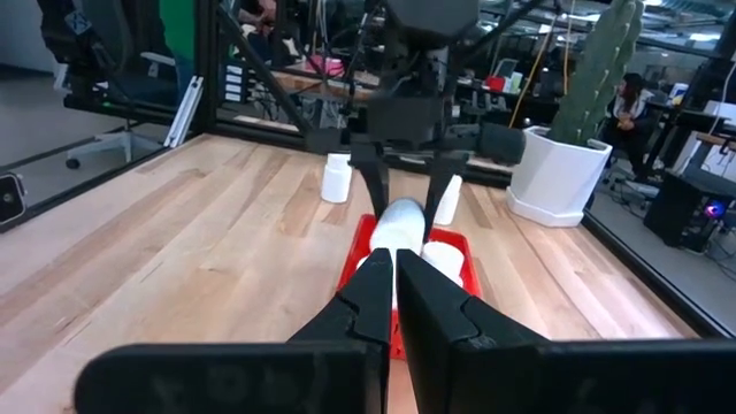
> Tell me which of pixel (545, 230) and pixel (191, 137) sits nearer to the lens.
pixel (545, 230)
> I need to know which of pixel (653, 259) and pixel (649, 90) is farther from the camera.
pixel (649, 90)
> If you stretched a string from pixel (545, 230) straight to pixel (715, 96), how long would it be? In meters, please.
roughly 3.90 m
